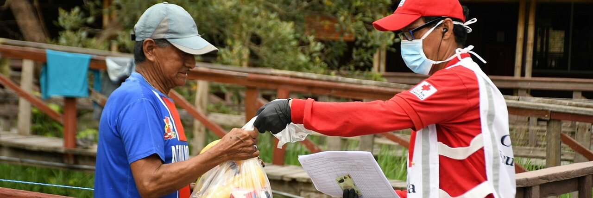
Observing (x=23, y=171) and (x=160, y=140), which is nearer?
(x=160, y=140)

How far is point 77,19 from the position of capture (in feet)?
31.7

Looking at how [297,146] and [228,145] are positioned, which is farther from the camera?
[297,146]

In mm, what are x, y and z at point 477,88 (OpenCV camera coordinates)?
(635, -36, 2312)

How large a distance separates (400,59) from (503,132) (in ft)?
42.9

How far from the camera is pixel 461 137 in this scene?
7.59 ft

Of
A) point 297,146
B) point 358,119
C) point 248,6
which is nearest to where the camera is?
point 358,119

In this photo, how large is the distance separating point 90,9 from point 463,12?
8.89 m

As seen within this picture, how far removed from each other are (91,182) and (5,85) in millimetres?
1540

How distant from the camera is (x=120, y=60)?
23.3 ft

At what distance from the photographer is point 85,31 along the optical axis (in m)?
9.72

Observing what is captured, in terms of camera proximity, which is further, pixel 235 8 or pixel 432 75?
pixel 235 8

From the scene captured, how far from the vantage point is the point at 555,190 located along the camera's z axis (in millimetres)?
3736

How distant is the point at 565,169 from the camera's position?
12.4 ft

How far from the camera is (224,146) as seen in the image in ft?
8.04

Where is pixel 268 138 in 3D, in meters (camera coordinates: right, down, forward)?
(-0.33, 0.46, 7.63)

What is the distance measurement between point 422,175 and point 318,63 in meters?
6.76

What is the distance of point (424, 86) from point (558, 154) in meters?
3.30

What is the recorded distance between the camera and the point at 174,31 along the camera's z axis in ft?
8.34

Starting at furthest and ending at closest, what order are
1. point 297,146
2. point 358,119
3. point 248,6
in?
point 248,6, point 297,146, point 358,119

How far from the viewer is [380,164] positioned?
20.0 feet

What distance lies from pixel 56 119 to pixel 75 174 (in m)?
0.67

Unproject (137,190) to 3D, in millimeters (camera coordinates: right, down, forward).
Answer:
(-573, 330, 2387)
